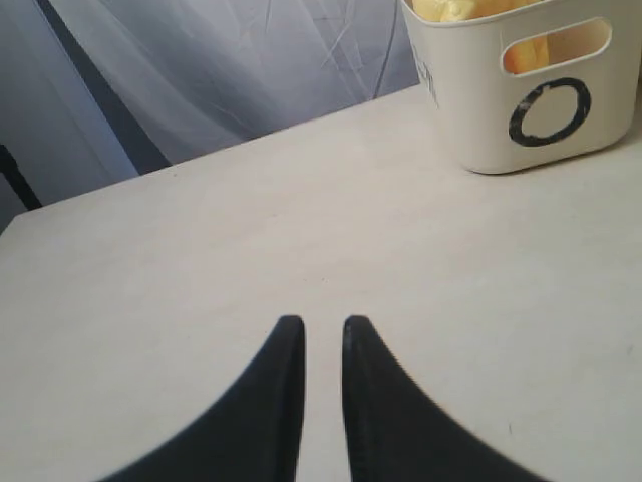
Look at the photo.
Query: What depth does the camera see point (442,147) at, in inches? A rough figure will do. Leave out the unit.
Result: 20
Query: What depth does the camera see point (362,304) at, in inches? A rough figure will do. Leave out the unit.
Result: 14
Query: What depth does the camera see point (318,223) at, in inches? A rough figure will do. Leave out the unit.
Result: 18
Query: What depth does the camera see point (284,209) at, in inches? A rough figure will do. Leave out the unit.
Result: 20
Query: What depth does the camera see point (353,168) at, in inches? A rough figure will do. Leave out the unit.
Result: 21
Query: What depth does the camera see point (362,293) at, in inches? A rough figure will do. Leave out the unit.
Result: 15
